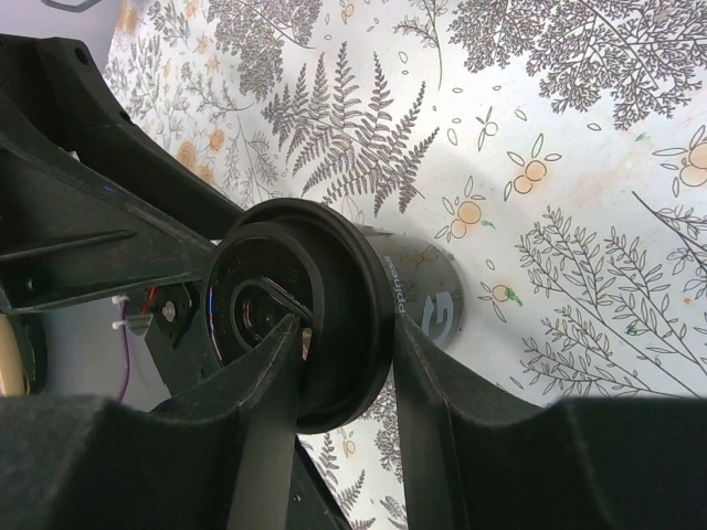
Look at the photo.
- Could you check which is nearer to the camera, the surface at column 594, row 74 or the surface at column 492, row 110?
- The surface at column 594, row 74
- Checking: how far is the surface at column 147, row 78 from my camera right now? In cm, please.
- 46.5 cm
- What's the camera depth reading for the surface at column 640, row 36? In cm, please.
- 17.0 cm
